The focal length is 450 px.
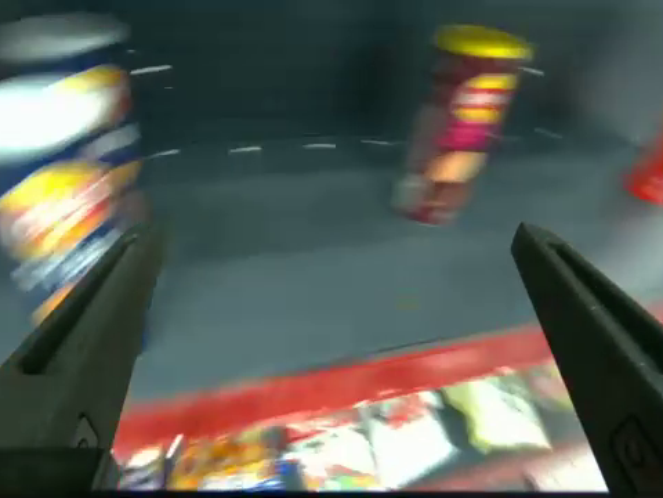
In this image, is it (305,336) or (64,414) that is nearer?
(64,414)

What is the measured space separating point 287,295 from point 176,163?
226mm

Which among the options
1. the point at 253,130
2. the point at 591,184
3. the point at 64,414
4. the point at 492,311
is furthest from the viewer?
the point at 591,184

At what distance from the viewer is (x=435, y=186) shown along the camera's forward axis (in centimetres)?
51.0

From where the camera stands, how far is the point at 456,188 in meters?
0.51

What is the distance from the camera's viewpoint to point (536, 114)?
679mm

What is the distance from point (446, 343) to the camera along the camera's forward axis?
1.357 ft

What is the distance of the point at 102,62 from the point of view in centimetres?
32.5

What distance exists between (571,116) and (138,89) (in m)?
0.61

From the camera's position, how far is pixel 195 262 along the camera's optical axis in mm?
445

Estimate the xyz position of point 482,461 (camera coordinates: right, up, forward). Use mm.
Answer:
(253, -357, 770)

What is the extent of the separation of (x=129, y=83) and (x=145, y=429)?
0.34 metres

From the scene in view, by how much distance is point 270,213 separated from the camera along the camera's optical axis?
522mm

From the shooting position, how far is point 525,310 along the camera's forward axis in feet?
1.50

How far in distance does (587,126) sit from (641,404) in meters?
0.77

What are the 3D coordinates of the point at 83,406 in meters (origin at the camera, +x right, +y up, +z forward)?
(-0.044, -0.028, 0.077)

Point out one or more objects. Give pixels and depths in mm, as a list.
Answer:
- maroon can [460, 125]: 466 mm
- blue can [60, 180]: 227 mm
